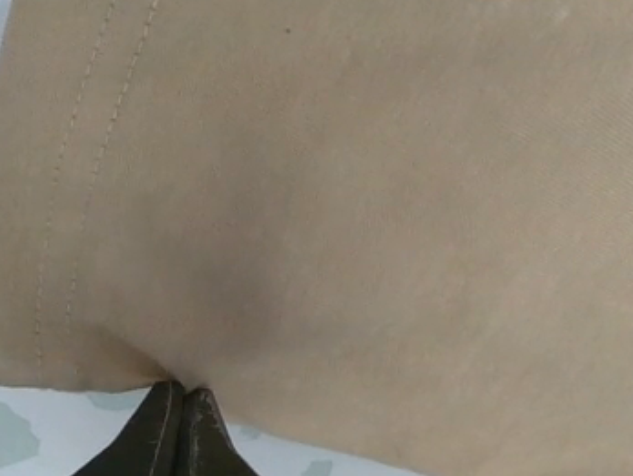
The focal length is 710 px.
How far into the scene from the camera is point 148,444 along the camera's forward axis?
10.4cm

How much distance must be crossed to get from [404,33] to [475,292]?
55 mm

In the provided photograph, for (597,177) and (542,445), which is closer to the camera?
(597,177)

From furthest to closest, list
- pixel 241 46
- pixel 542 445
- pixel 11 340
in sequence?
pixel 542 445 → pixel 11 340 → pixel 241 46

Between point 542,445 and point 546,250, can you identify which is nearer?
point 546,250

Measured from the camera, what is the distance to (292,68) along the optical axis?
4.94 inches

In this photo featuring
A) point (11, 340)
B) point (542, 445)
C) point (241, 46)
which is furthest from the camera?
point (542, 445)

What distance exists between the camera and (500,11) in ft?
0.411

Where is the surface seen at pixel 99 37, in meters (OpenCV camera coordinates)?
(-0.037, -0.034, 0.119)

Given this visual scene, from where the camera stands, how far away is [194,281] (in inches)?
5.59

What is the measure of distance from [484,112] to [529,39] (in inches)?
0.54

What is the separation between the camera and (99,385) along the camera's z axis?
0.154m

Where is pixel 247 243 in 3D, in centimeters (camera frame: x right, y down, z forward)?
(-1.4, 0.1, 14.0)

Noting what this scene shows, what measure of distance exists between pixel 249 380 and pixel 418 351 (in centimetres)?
3.7

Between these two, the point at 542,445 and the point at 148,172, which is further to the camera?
the point at 542,445

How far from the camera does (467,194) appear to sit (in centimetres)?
14.0

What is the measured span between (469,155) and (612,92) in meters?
0.026

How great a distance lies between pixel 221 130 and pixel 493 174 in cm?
5.1

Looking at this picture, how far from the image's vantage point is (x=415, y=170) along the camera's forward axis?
0.449 feet

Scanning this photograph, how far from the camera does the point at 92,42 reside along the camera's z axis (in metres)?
0.119

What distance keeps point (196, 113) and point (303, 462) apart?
93 mm

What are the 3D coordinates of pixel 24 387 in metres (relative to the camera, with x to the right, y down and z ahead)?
(-0.067, 0.034, 0.154)

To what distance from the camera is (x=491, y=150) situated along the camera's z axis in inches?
5.38
